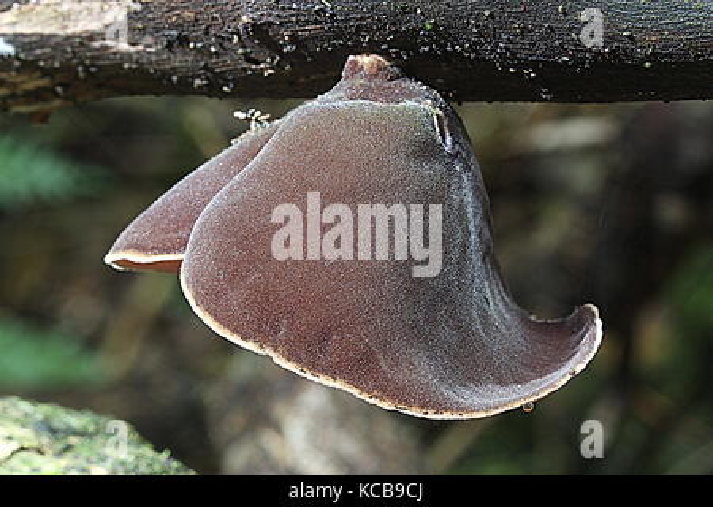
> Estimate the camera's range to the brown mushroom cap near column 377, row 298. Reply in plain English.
Maybe 17.0 cm.
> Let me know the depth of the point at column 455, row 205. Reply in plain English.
The depth is 18.0 cm.
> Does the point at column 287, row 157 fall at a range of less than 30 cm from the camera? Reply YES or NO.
YES.
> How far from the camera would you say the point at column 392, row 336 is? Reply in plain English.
It's 16.9 cm away.
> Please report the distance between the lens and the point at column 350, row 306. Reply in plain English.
About 16.8 cm.
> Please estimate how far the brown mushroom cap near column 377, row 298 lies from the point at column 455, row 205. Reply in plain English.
About 1.9 cm, straight-line.
